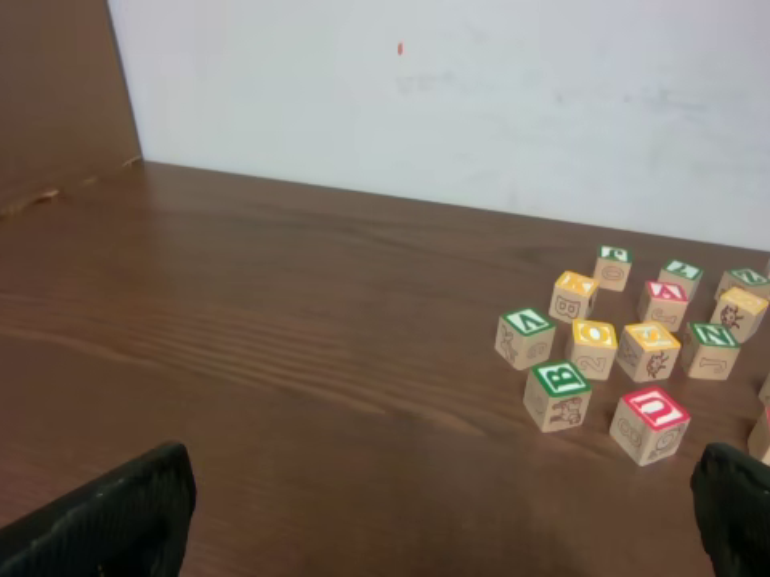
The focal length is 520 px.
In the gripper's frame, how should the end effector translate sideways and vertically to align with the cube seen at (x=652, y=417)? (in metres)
The gripper should go 0.123 metres to the right and 0.126 metres down.

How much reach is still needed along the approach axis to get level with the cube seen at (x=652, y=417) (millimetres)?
I'd say 167 millimetres.

